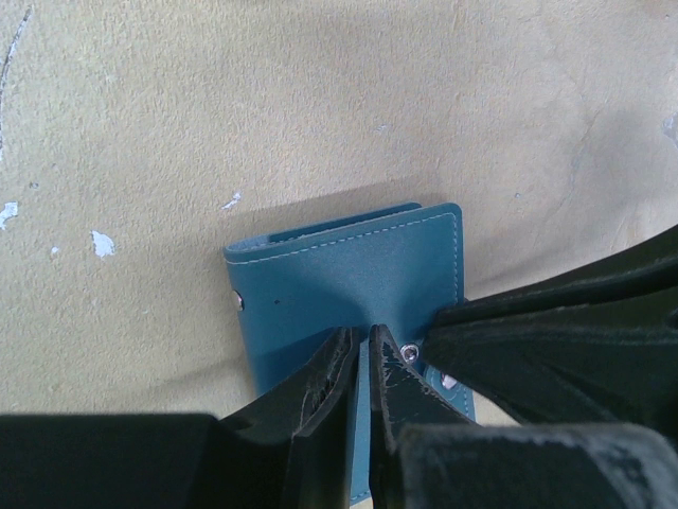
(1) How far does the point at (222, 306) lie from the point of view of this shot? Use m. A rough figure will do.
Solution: approx. 0.15 metres
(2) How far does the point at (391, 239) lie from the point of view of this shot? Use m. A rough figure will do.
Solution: approx. 0.15 metres
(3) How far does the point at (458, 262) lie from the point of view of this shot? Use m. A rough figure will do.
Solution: approx. 0.16 metres
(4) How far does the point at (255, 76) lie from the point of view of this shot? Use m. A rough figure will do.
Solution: approx. 0.14 metres
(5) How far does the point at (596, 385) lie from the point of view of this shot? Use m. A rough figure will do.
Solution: approx. 0.12 metres
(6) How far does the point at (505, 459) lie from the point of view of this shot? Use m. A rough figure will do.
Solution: approx. 0.03 metres
